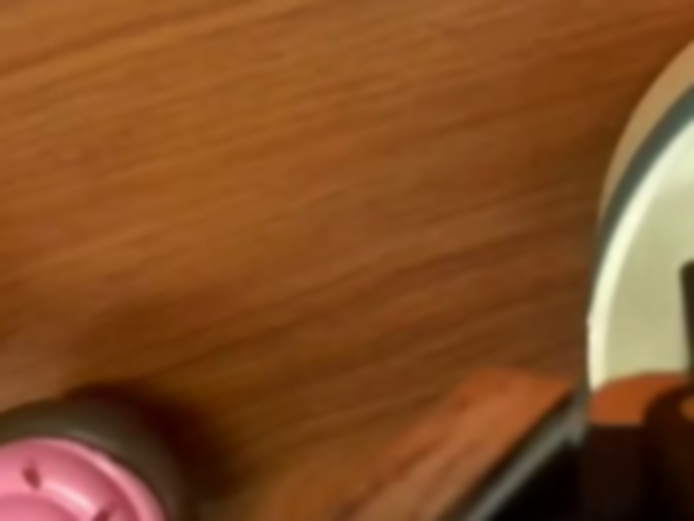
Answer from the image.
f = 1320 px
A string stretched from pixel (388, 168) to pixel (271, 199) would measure one inch.
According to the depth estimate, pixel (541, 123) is eleven inches from the camera.
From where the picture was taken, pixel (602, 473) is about five inches away.
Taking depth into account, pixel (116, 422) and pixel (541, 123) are four inches apart.
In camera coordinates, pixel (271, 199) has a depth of twelve inches.
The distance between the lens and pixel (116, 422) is eleven inches.
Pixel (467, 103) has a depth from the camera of eleven inches.
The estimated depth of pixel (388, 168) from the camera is eleven inches.
